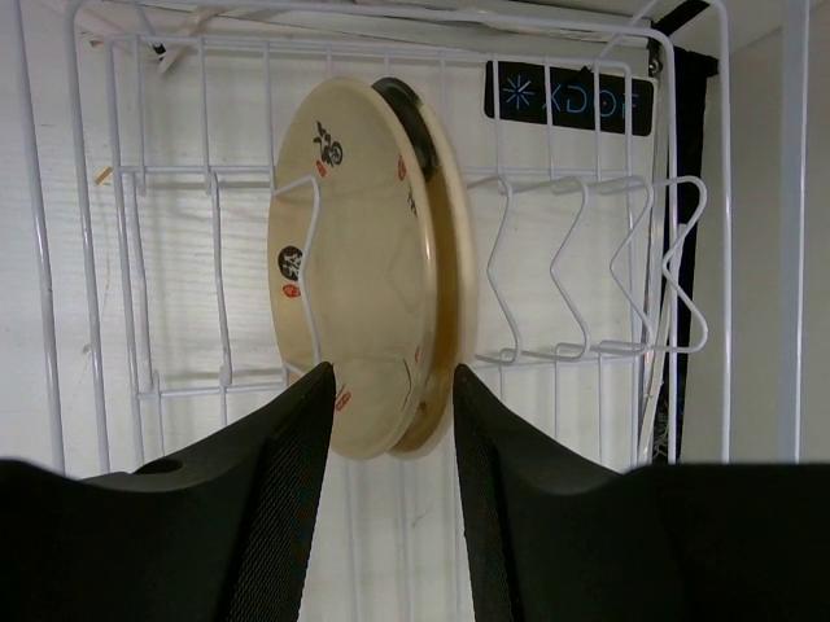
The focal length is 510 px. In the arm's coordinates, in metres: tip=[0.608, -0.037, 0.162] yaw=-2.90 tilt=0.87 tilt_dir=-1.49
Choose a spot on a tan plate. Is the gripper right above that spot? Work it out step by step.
Tan plate: at (370, 292)
Spot straight below the gripper: (378, 358)
Error right in the picture ≈ -0.003 m
Error up in the picture ≈ 0.025 m
Picture right, in the arm's axes = (cos(yaw), sin(yaw)) = (cos(-2.90), sin(-2.90)) = (-0.971, -0.239)
Picture up, in the arm's axes = (-sin(yaw), cos(yaw)) = (0.239, -0.971)
Move = error right * picture right + error up * picture up = -0.003 * (-0.971, -0.239) + 0.025 * (0.239, -0.971) = (0.009, -0.024) m
Goal = tip + move = (0.608, -0.037) + (0.009, -0.024) = (0.617, -0.061) m
Length of the move = sqrt(0.009^2 + (-0.024)^2) = 0.026 m
Lined up (within 0.02 m)? 0.026 >= 0.02, so no
